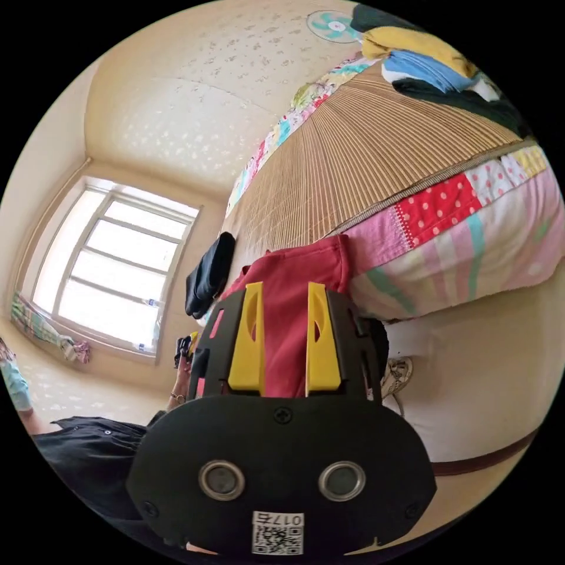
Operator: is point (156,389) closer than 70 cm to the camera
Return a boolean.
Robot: false
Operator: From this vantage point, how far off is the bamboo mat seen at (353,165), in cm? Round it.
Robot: 28 cm
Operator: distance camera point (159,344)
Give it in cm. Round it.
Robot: 146 cm
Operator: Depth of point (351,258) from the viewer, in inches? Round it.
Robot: 10 in
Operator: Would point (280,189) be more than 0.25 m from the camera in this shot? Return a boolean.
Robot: true
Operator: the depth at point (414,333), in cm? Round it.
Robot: 61 cm
